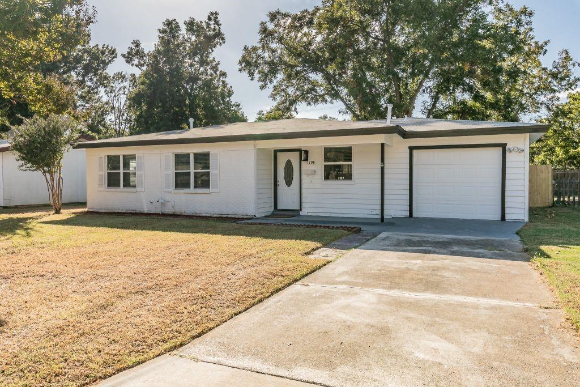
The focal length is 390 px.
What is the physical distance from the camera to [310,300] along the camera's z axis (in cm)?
424

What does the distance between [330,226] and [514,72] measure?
17842 millimetres

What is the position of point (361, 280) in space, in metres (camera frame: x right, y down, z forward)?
(0.90, 1.09, 4.94)

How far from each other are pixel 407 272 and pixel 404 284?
61cm

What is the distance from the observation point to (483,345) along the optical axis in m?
3.05

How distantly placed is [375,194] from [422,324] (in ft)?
27.2

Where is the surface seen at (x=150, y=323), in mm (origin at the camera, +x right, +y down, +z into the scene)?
(-1265, 1185, 3568)

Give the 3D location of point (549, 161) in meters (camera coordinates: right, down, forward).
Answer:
(16.30, -2.00, 24.69)

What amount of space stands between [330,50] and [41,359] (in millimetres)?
22629

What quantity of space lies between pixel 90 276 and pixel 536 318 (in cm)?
514

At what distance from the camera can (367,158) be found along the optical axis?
11594 mm

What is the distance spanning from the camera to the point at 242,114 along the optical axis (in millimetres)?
44031

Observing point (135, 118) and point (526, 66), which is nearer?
point (526, 66)

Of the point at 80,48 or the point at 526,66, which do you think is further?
the point at 80,48

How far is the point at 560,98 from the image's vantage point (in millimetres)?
23938

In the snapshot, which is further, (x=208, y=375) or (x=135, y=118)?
(x=135, y=118)

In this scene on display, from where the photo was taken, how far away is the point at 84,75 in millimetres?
36812

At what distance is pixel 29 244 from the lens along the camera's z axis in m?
7.55

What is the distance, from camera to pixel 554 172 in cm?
1480

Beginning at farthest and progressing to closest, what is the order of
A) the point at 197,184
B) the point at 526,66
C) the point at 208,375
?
the point at 526,66, the point at 197,184, the point at 208,375

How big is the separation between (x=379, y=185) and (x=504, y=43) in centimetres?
1388

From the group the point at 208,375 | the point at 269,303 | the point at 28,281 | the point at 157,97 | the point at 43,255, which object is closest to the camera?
the point at 208,375

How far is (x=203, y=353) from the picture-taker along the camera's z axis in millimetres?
3033
